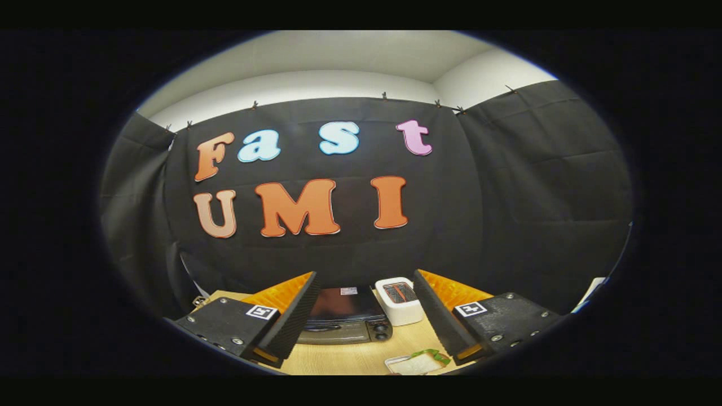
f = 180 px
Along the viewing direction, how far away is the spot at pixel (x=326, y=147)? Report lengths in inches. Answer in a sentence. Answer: The z-distance from the camera to the spot at pixel (x=326, y=147) is 33.4 inches.
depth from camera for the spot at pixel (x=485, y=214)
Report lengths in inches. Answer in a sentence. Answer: The spot at pixel (x=485, y=214) appears at a camera distance of 37.0 inches.
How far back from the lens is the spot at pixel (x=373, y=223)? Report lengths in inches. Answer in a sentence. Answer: Along the camera's viewing axis, the spot at pixel (x=373, y=223) is 34.9 inches out.
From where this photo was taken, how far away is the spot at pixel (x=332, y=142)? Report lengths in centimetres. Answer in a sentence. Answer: The camera is separated from the spot at pixel (x=332, y=142) by 85.3 centimetres.
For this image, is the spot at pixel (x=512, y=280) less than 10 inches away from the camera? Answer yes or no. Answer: no
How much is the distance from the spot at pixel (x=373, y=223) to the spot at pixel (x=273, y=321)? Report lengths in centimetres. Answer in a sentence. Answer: The spot at pixel (x=373, y=223) and the spot at pixel (x=273, y=321) sit about 82.1 centimetres from each other.
